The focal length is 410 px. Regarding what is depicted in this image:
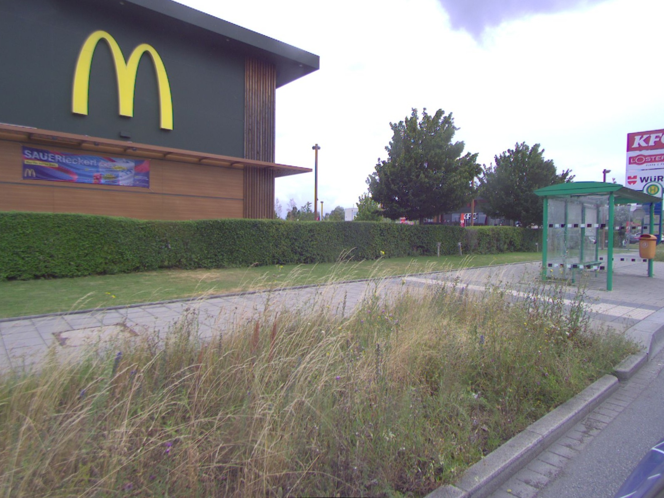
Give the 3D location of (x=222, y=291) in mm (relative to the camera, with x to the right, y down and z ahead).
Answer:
(-2093, 773, 7877)

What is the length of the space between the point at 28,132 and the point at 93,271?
664 centimetres

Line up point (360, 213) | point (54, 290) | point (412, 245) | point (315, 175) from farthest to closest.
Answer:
point (360, 213) > point (315, 175) > point (412, 245) > point (54, 290)

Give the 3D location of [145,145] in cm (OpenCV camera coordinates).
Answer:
(-680, -364, 1498)

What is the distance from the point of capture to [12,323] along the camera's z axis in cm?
543

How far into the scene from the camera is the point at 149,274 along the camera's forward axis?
9.94m

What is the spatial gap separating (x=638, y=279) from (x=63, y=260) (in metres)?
14.8

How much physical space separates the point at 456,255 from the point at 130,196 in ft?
44.0

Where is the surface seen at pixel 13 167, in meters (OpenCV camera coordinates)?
(-10.30, -2.54, 13.38)

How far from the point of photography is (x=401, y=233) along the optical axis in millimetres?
16757

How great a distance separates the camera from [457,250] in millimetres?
19325

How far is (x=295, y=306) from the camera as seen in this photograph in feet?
22.1

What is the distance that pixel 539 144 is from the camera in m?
24.5

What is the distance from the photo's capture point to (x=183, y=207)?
55.7 ft

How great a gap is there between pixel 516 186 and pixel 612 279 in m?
13.6

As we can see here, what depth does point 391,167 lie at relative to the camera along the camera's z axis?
689 inches

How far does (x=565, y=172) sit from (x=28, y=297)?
25999 mm

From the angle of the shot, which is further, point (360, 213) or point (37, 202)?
point (360, 213)

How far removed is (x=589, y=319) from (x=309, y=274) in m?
6.22

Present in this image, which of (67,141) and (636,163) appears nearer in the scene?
(67,141)

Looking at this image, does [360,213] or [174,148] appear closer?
[174,148]

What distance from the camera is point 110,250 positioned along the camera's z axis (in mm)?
9850

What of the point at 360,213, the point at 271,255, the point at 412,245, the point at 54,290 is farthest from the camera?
the point at 360,213
